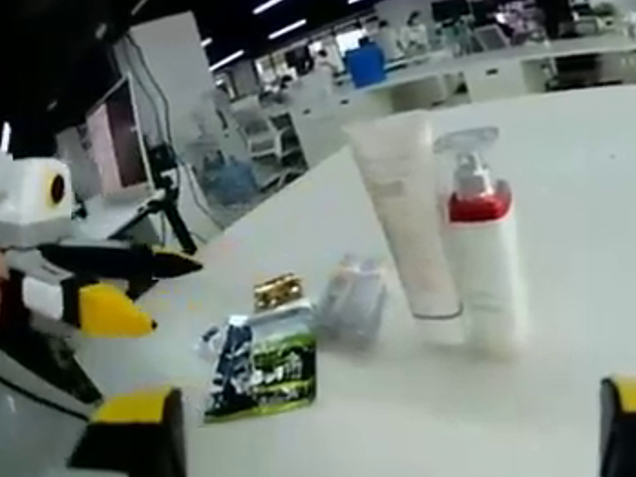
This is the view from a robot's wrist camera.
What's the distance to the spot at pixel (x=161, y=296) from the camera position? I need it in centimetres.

It's about 61.5 cm away.

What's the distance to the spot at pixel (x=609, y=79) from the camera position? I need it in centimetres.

It's about 229.7 cm away.

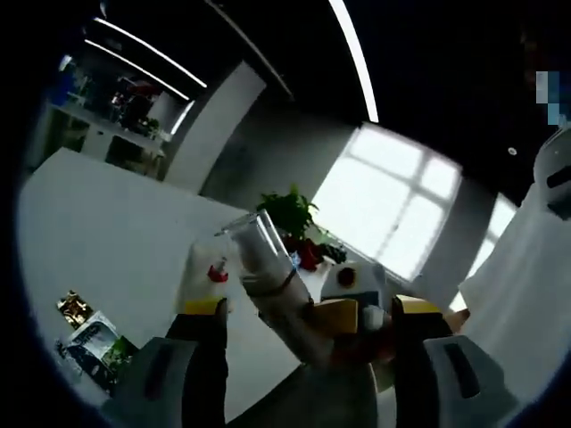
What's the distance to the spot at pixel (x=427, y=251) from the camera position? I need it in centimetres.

It's about 191.4 cm away.

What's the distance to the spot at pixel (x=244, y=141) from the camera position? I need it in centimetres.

It's about 327.3 cm away.

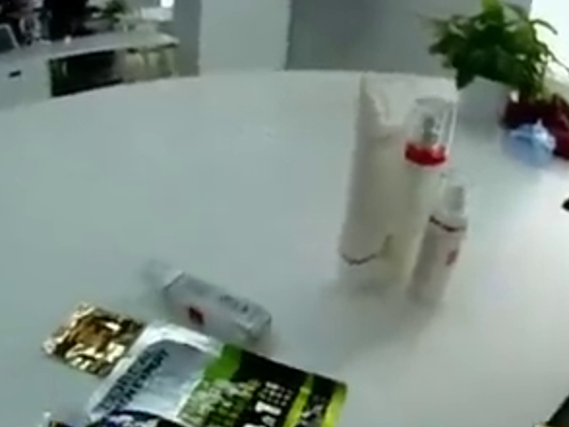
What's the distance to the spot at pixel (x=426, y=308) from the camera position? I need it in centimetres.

It's about 35.0 cm away.

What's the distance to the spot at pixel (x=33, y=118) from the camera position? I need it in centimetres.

It's about 81.7 cm away.

